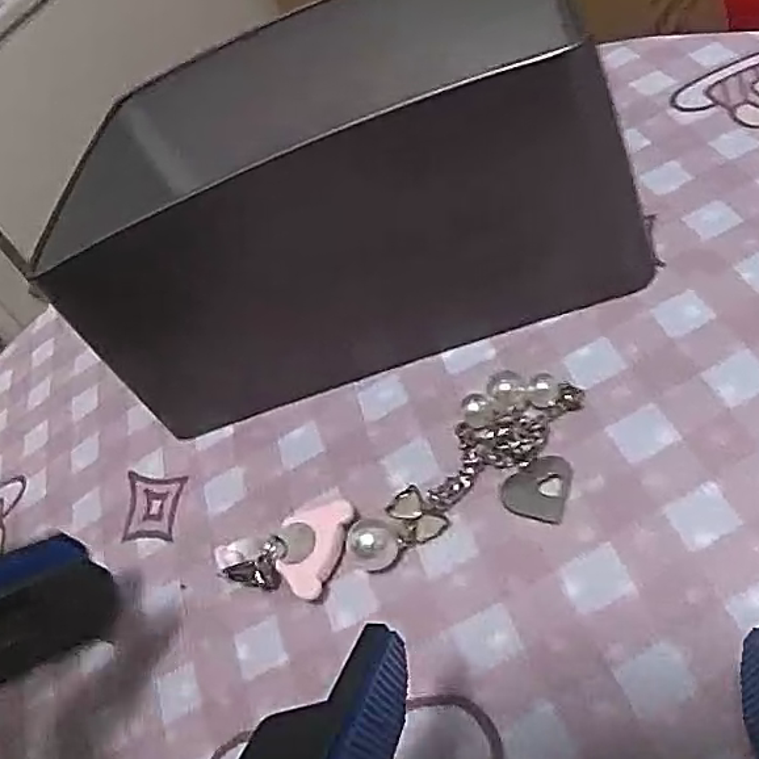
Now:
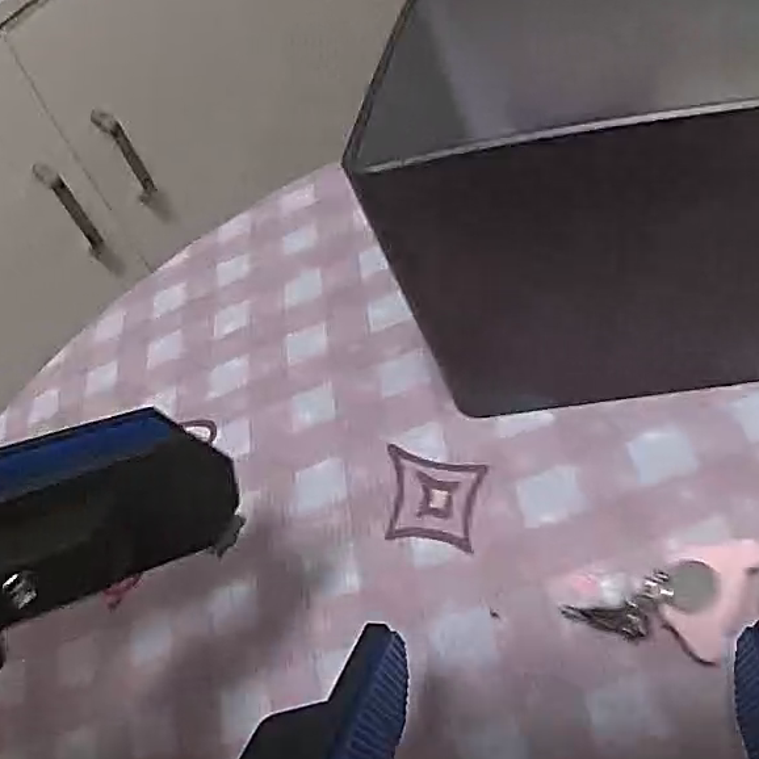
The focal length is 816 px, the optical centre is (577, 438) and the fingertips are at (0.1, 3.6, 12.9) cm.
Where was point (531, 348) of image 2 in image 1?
[207, 378]
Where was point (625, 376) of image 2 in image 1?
[279, 388]
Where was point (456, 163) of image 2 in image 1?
[106, 246]
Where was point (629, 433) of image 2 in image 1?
[281, 433]
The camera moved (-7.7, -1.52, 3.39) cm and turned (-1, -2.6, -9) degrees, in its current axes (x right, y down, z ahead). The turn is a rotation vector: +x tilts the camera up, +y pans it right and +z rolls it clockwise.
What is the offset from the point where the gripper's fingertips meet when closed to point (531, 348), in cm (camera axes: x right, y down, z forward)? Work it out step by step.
In image 1: (207, 378)
Lens distortion: too large to triangulate
Estimated depth: about 16.4 cm
Right of the camera = (x - centre x) * depth / focal length = (531 - 577) * 16.4 / 816 = -0.9 cm
Down from the camera = (y - centre y) * depth / focal length = (348 - 438) * 16.4 / 816 = -1.8 cm
Offset = (right, down, depth) - fingertips = (-0.9, -1.8, 16.4) - (0.1, 3.6, 12.9) = (-1.0, -5.4, 3.5) cm
Between the fingers? no
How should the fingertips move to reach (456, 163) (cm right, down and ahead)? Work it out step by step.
In image 1: (106, 246)
Lens distortion: too large to triangulate
Estimated depth: about 12.7 cm
Right of the camera: about -2.0 cm
Down from the camera: about -4.5 cm
Offset = (right, down, depth) - fingertips = (-2.0, -4.5, 12.7) - (0.1, 3.6, 12.9) = (-2.1, -8.1, -0.2) cm
Between the fingers? no
